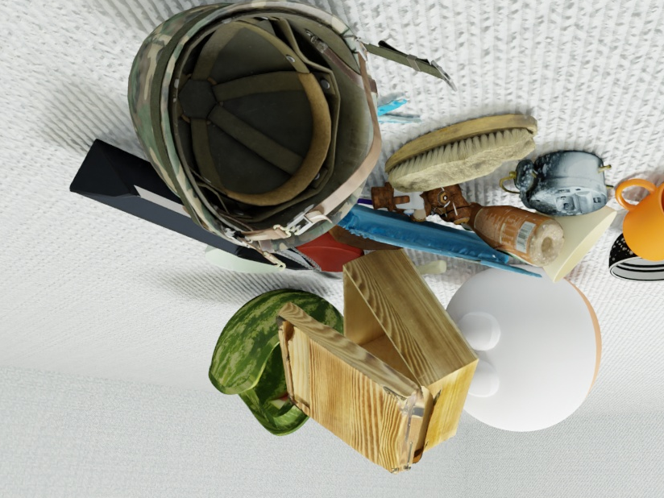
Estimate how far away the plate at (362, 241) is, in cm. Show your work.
Edge pixels: (332, 227), (396, 249)
Real size: about 9.5 cm
Apparent size = sqrt((396 - 332)^2 + (249 - 227)^2) = 68 px
Focal length: about 740 px
Distance = focal length * real size / apparent size = 740 * 9.5 / 68 = 103.4 cm
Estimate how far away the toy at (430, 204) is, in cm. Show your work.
Edge pixels: (370, 192), (480, 206)
Real size: about 13.3 cm
Apparent size = sqrt((480 - 370)^2 + (206 - 192)^2) = 111 px
Distance = focal length * real size / apparent size = 740 * 13.3 / 111 = 88.7 cm
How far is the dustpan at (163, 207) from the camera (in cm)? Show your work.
Edge pixels: (70, 184), (268, 261)
Real size: about 25.6 cm
Apparent size = sqrt((268 - 70)^2 + (261 - 184)^2) = 212 px
Distance = focal length * real size / apparent size = 740 * 25.6 / 212 = 89.4 cm
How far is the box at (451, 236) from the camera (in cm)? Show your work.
Edge pixels: (338, 225), (540, 275)
Real size: about 25.6 cm
Apparent size = sqrt((540 - 338)^2 + (275 - 225)^2) = 208 px
Distance = focal length * real size / apparent size = 740 * 25.6 / 208 = 91.1 cm
